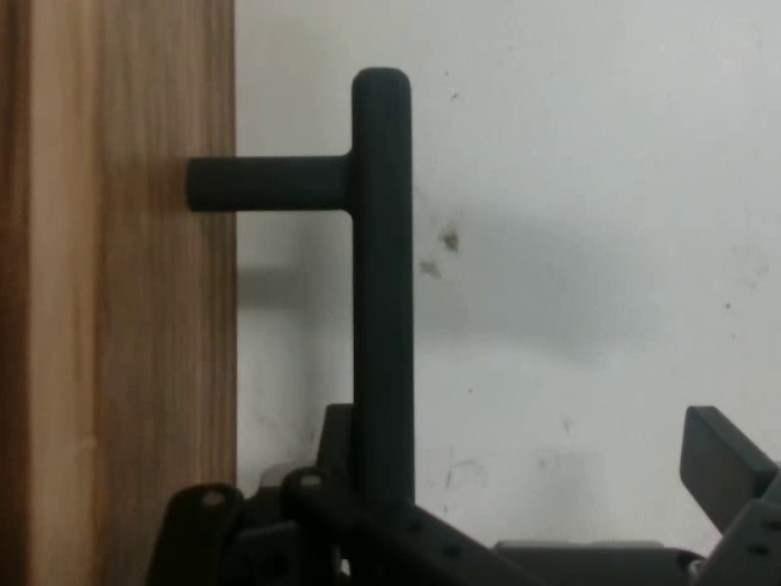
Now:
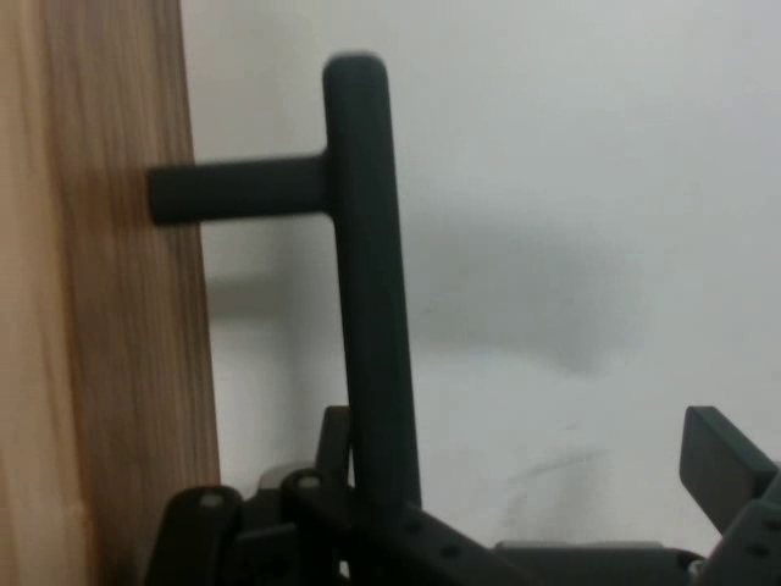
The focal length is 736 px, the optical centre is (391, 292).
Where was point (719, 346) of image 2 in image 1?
out of view
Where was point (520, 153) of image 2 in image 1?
out of view
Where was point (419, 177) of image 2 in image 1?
[721, 167]
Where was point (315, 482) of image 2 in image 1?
on the gripper
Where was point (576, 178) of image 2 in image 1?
out of view
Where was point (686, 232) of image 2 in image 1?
out of view
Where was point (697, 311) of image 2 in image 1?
out of view
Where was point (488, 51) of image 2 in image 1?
out of view
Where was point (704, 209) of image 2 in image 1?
out of view
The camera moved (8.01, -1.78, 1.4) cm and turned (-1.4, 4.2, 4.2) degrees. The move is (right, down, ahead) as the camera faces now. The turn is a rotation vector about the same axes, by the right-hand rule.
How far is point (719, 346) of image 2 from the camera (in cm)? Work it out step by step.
Same point in image 1: out of view, so can't triangulate
Estimated depth ~ 25.0 cm
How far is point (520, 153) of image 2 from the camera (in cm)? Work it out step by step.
Same point in image 1: out of view, so can't triangulate
Estimated depth ~ 24.5 cm
